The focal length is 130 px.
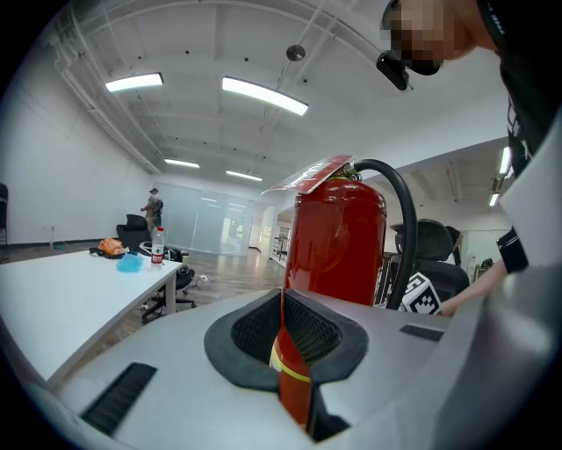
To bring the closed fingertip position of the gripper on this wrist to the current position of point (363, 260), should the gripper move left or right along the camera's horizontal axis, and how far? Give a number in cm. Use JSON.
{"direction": "right", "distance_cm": 8.0}

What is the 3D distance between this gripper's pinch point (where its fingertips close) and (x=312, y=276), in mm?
42

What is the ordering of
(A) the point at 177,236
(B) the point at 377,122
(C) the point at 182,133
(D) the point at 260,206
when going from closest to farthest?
(B) the point at 377,122
(C) the point at 182,133
(A) the point at 177,236
(D) the point at 260,206

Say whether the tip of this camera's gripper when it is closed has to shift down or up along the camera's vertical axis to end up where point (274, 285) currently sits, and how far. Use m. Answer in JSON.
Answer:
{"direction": "down", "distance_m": 1.234}

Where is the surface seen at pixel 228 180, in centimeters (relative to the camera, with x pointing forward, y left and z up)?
(525.8, 225.5, 190.3)

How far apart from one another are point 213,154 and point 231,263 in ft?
12.901

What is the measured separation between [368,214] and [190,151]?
19.577ft

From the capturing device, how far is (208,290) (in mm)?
1900

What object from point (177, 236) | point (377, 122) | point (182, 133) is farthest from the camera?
point (177, 236)

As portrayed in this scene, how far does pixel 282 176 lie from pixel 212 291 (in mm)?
4893

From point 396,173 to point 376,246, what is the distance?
84 millimetres

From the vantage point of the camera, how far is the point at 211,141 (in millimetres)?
3726

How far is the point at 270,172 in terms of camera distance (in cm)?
528.6

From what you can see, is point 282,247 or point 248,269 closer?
point 248,269

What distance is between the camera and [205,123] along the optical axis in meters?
2.901

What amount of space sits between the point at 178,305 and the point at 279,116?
4044 millimetres

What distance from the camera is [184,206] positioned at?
178.26 inches

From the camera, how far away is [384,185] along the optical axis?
4.315 meters

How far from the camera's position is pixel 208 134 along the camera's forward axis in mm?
3407

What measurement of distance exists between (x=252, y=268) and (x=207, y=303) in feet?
7.404

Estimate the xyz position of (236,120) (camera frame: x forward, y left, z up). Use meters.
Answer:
(2.872, 1.193, 2.759)

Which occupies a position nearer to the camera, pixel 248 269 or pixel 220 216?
pixel 248 269

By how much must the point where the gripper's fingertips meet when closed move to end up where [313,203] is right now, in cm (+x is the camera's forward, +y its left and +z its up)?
(3.9, -2.9, 7.9)

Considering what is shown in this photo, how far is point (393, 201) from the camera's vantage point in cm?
435.9

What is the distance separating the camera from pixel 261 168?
504.7cm

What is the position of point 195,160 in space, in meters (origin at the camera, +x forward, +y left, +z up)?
(4.567, 3.544, 2.668)

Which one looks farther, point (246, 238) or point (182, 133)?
point (246, 238)
